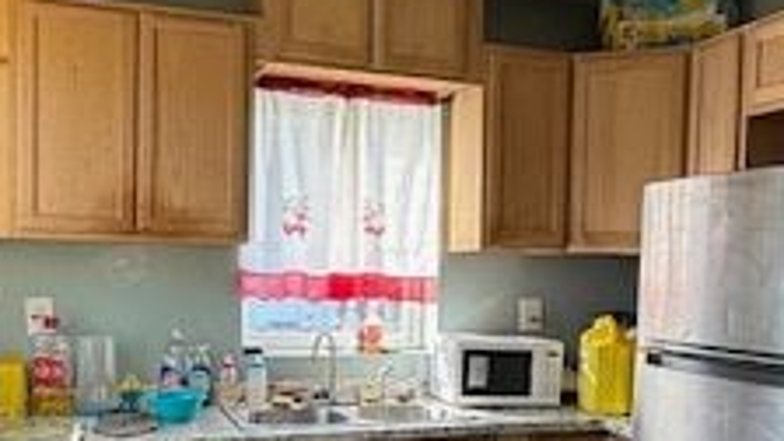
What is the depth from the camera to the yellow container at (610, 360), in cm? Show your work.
Opposite edges: (609, 313), (605, 420)
Actual span across the view: about 38.9 cm
Span in the image = sqrt((609 - 605)^2 + (420 - 313)^2) = 107 px
Focal length: about 960 px
Depth = focal length * actual span / span in the image = 960 * 38.9 / 107 = 349.0 cm
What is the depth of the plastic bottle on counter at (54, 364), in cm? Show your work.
Opposite edges: (51, 310), (50, 417)
Actual span across the view: about 35.4 cm
Span in the image = sqrt((51 - 50)^2 + (417 - 310)^2) = 107 px
Depth = focal length * actual span / span in the image = 960 * 35.4 / 107 = 317.6 cm
